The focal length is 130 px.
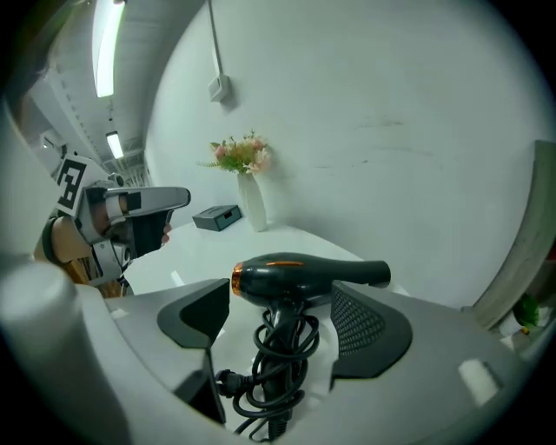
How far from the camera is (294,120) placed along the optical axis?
320 mm

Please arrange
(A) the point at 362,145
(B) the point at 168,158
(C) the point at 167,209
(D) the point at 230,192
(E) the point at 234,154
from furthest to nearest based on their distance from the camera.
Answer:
(B) the point at 168,158 > (D) the point at 230,192 > (E) the point at 234,154 > (A) the point at 362,145 > (C) the point at 167,209

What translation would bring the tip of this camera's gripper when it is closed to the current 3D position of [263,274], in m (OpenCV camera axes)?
(-0.013, 0.020, 0.057)

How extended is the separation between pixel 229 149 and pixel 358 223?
431mm

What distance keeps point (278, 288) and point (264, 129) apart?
17.60 inches

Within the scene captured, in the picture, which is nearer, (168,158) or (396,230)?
(396,230)

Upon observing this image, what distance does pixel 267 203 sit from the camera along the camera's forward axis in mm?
519

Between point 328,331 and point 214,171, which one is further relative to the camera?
point 214,171

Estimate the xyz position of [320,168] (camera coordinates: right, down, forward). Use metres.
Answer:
(0.115, -0.141, 0.345)

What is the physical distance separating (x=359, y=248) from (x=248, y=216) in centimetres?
37.6

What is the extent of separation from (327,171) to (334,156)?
0.145 ft

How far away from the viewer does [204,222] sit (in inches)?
23.00

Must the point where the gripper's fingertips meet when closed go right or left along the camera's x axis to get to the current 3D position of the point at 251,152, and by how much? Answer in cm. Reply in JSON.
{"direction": "left", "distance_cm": 7.1}

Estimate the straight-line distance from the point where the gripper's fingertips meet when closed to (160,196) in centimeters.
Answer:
15.7

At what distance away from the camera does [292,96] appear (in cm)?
28.7

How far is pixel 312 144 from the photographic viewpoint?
327 mm

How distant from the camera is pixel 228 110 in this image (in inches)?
16.39

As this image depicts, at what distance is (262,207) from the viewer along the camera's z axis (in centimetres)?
43.8

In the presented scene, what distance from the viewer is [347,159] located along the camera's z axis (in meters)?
0.294

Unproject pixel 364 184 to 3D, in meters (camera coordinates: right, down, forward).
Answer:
(0.218, -0.086, 0.295)

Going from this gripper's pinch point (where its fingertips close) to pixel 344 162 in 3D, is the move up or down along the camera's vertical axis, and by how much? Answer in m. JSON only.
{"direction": "up", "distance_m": 0.196}

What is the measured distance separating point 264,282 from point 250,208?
0.965 ft

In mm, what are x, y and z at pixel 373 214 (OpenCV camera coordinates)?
(256, -11, 308)

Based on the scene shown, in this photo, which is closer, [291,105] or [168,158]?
[291,105]

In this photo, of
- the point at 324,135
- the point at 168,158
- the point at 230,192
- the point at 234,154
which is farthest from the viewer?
the point at 168,158

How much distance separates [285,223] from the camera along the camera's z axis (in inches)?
19.94

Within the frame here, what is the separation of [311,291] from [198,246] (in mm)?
492
